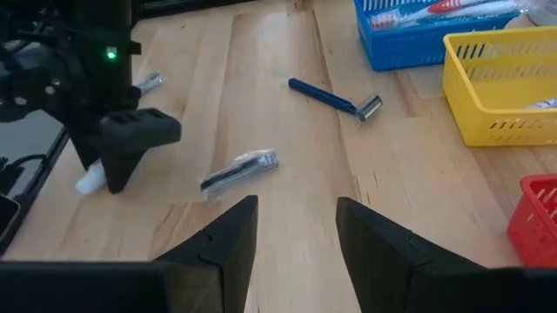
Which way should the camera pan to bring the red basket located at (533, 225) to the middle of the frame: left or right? right
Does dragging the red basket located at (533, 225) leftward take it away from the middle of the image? no
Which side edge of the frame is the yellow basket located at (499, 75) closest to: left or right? right
